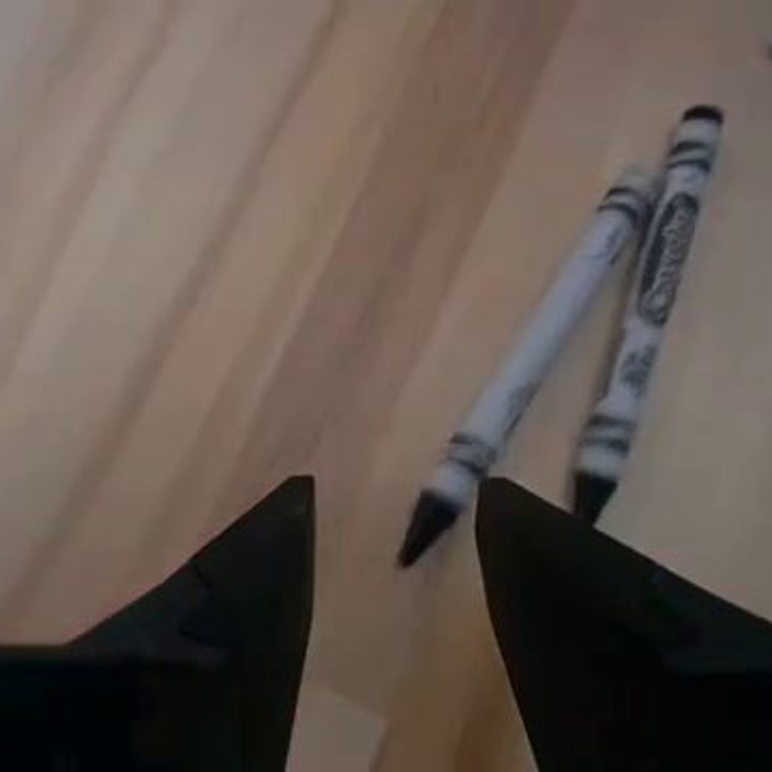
Does dragging the silvery-grey crayon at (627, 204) leftward take it away from the middle of the image?
no
If you push the silvery-grey crayon toward the centre of the photo, on which side of it are you, left or right?
right
